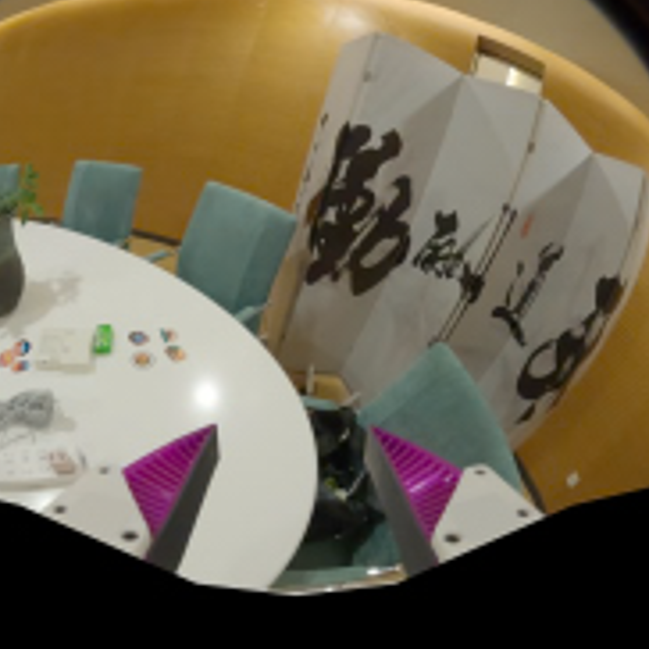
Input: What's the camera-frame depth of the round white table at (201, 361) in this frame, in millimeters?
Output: Roughly 699 millimeters from the viewpoint.
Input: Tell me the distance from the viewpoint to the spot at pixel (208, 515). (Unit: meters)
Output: Roughly 0.425 meters from the viewpoint.
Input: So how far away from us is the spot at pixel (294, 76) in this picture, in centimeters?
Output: Looks like 174.6 centimeters.
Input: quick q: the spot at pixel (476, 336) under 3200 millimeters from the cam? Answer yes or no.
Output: Yes.
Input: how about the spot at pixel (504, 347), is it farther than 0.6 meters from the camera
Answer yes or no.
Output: Yes.
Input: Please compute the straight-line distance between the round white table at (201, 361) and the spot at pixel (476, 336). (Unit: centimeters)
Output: Around 114.7 centimeters, point to point.
